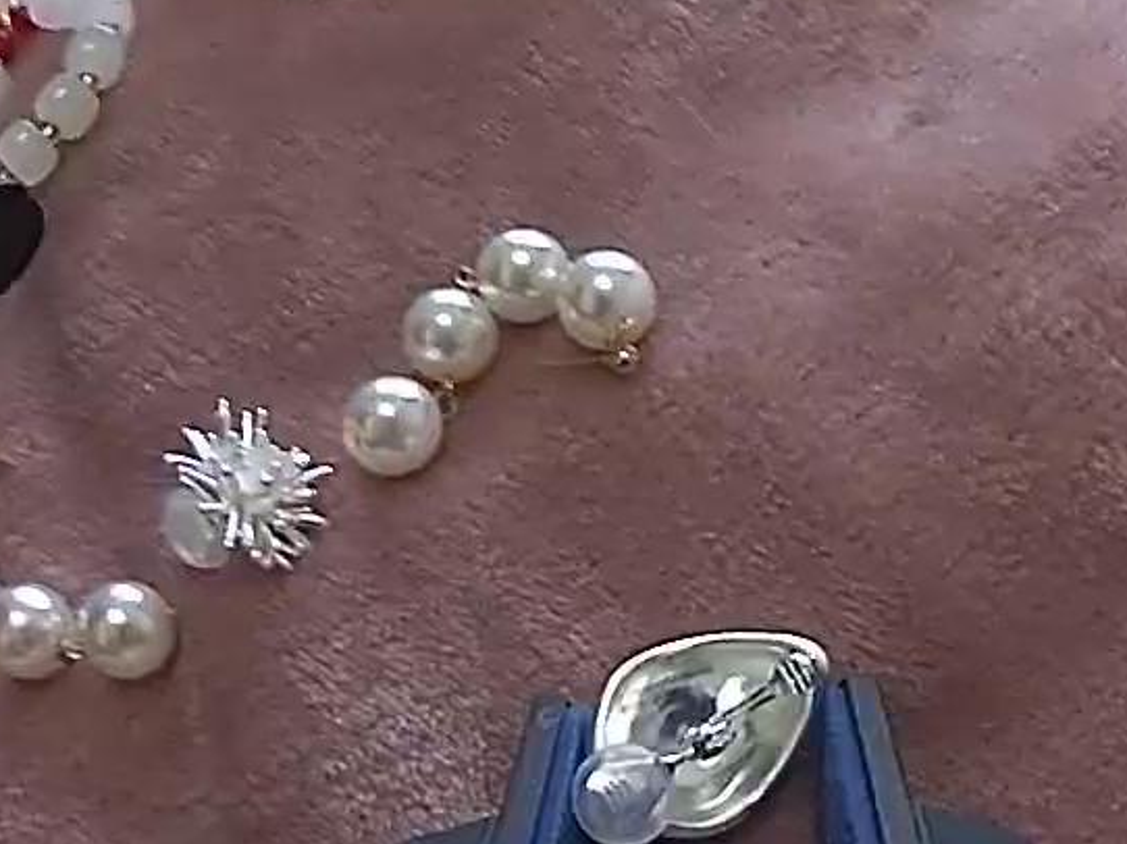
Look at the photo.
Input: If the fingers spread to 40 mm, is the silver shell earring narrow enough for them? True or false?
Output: true
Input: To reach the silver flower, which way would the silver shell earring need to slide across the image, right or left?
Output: left
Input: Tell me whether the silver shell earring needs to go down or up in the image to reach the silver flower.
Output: up
